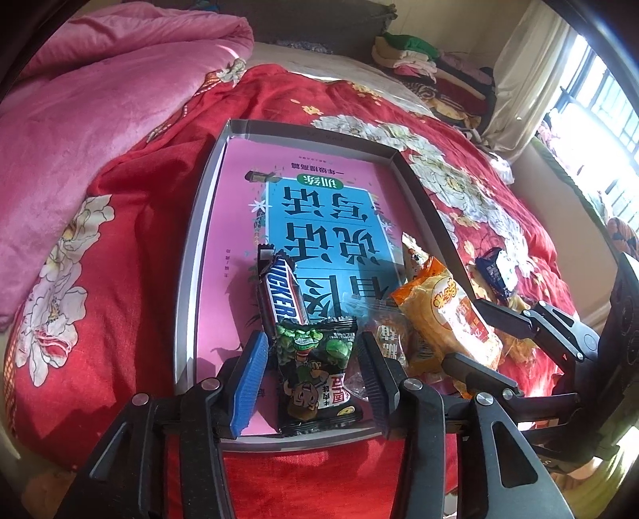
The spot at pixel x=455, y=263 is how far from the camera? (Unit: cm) 20.7
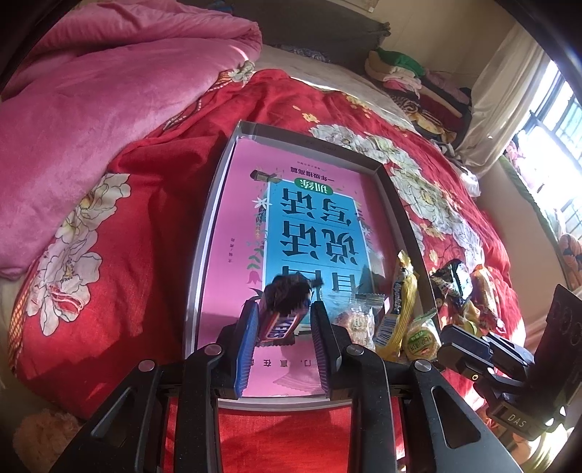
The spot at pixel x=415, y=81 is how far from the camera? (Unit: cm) 112.0
